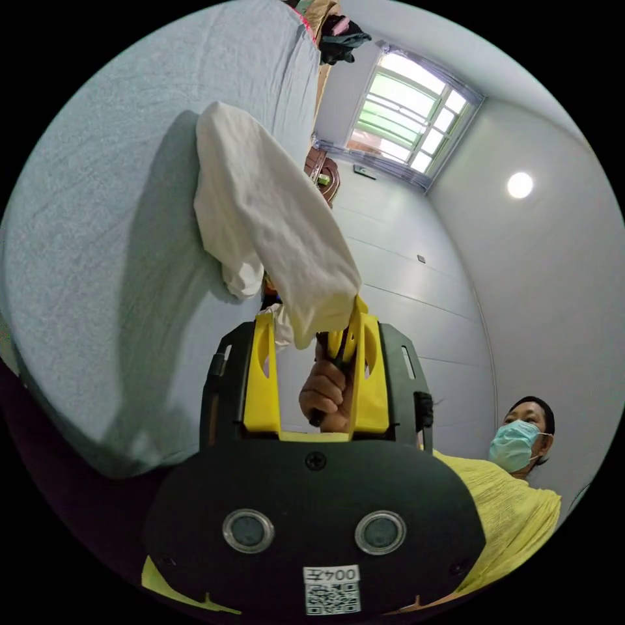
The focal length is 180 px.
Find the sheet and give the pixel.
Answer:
[98, 228]

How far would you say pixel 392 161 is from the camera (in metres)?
2.933

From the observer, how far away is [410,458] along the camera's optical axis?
0.044 metres

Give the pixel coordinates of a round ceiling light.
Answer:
(520, 185)

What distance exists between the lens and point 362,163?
311.7cm

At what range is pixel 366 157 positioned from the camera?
116.99 inches

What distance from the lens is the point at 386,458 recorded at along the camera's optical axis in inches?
1.77

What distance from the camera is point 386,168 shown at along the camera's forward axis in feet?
10.254

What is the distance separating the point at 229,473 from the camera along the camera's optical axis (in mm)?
40

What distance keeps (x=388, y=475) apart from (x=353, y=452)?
14mm

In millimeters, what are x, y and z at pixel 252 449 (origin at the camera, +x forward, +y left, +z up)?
(47, 20, -41)

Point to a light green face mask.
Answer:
(512, 444)

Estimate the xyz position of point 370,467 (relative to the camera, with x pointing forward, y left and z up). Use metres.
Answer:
(0.043, -0.017, -0.045)

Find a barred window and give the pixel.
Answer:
(403, 114)

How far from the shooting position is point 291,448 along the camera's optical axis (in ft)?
0.159
